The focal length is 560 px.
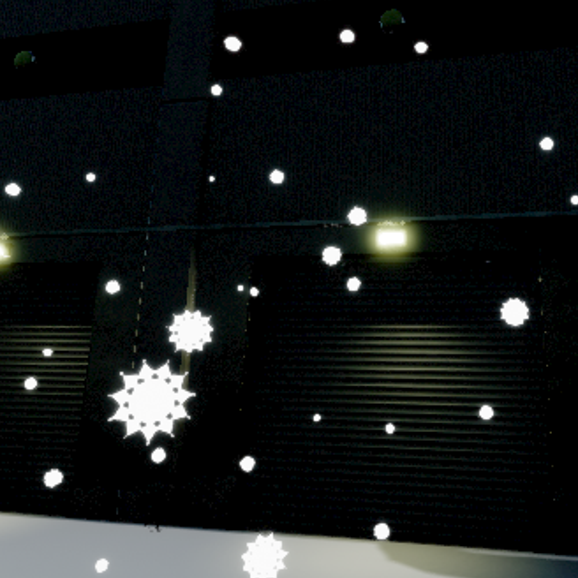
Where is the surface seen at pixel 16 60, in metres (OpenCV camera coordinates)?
(-5.62, -4.92, 12.71)

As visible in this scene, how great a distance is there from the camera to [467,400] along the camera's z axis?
8980mm

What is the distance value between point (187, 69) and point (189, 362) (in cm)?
554

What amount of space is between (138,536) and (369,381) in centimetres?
412

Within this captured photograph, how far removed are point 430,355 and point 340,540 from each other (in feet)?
10.0

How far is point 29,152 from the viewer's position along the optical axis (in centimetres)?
1245

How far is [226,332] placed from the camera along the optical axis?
407 inches

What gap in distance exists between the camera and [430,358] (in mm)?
9270

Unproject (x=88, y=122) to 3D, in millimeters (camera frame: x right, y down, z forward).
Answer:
(-3915, -3441, 12009)

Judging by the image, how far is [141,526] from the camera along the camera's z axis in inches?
399

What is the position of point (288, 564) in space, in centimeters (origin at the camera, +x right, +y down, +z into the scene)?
(10, 357, 805)

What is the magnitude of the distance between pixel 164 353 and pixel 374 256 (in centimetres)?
398

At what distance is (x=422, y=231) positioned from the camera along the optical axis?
9196mm

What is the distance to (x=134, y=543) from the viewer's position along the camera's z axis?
30.3 ft

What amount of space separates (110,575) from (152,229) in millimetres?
5403

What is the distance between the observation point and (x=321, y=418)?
9867 millimetres

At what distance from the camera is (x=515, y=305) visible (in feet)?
9.91
